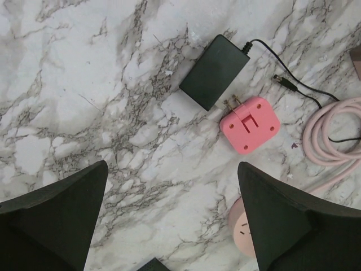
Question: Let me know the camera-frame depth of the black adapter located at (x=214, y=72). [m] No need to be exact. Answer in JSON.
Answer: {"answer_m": 0.24}

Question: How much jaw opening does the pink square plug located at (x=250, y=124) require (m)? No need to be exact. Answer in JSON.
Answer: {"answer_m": 0.06}

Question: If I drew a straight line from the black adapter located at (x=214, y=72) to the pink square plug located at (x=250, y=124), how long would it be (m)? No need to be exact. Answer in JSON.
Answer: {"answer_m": 0.08}

